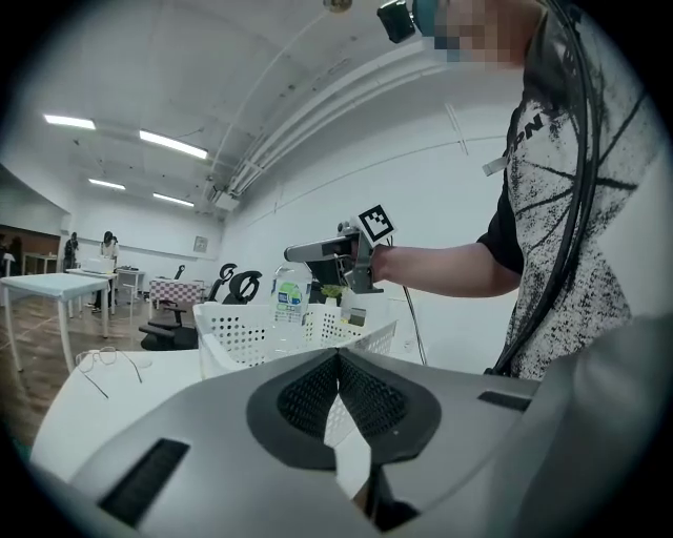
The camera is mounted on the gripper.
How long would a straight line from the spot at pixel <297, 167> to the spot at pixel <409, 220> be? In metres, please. About 2.032 m
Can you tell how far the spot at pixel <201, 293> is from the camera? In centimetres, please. About 474.1 cm
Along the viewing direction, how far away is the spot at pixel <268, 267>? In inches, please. About 91.4 in
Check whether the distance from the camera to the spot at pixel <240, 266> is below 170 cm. No
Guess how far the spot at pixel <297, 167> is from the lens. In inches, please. About 86.1 in
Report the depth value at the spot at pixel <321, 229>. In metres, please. About 1.650 m
